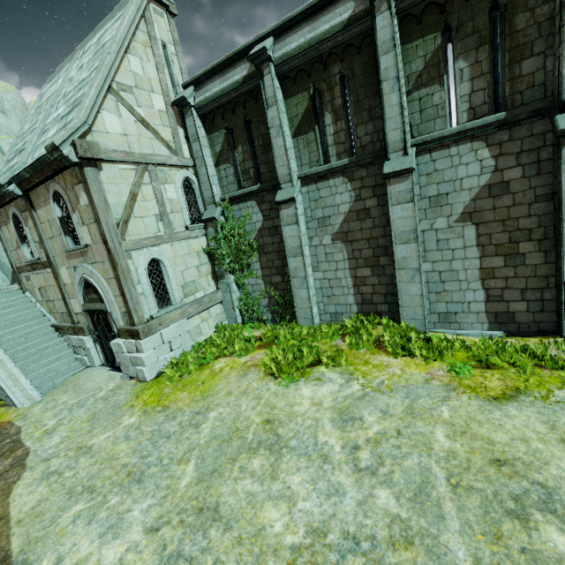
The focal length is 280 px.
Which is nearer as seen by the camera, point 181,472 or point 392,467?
point 392,467

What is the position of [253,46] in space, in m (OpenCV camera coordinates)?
(-0.96, -7.86, 9.41)

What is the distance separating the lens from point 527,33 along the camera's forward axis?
255 inches

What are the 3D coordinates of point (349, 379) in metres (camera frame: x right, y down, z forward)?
(1.62, 2.35, 6.88)

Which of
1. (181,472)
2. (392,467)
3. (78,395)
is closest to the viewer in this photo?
(392,467)

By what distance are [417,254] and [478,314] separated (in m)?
2.47

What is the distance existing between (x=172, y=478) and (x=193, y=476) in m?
0.44

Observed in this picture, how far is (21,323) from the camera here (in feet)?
39.8

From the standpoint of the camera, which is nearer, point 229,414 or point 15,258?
point 229,414

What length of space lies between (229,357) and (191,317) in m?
2.78

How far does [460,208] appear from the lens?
25.9ft

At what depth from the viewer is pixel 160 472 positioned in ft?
18.7

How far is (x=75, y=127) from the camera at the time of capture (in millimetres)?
7957

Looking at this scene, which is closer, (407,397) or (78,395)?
(407,397)

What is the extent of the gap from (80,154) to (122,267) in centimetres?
334

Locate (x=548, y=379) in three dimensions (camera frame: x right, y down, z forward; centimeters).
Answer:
(521, 189, 553)

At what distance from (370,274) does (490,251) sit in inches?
131

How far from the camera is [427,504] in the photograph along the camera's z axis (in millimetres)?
3938

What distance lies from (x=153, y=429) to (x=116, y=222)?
628 centimetres

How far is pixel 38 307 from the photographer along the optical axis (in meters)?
12.8

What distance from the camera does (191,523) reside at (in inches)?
180

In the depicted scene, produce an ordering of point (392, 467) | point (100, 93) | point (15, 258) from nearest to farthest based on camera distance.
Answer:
point (392, 467) < point (100, 93) < point (15, 258)

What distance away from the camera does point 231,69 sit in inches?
398
